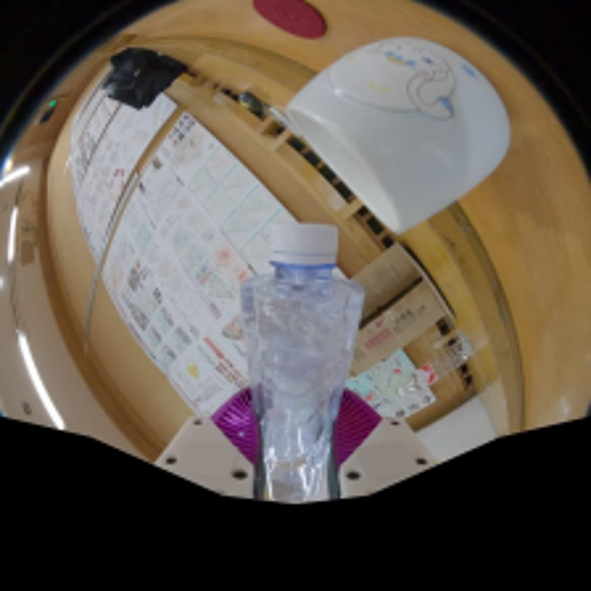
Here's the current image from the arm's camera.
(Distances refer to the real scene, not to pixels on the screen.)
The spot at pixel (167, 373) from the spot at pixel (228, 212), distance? 100.4 centimeters
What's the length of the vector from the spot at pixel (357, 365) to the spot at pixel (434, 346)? 37.2 centimeters
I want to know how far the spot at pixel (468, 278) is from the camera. 20.4 centimeters
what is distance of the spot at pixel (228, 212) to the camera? 77.7 centimeters
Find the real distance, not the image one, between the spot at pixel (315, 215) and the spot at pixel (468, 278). 57.8 centimeters
